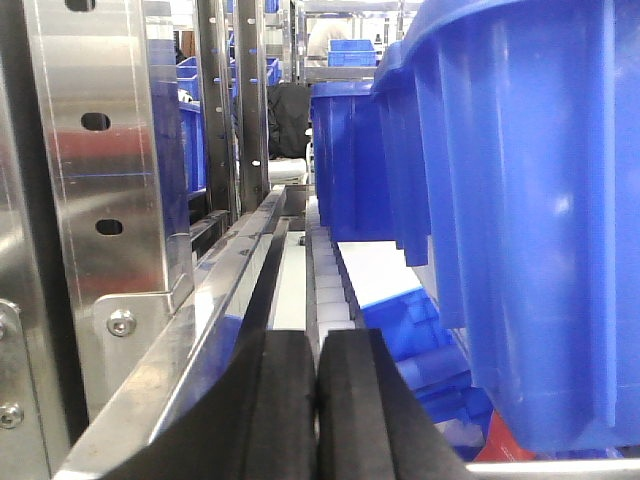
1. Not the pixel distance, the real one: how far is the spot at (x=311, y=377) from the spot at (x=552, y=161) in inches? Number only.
4.7
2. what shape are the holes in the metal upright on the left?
They're rounded, slot-like ovals.
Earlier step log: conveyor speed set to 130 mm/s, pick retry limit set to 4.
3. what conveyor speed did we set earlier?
130 mm/s
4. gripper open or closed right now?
Looks closed, fingers together
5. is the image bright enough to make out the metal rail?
Yes, the scene is well lit and the rail shows up clearly.
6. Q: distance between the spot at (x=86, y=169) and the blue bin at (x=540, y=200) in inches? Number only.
7.5
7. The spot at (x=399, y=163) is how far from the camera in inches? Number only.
14.0
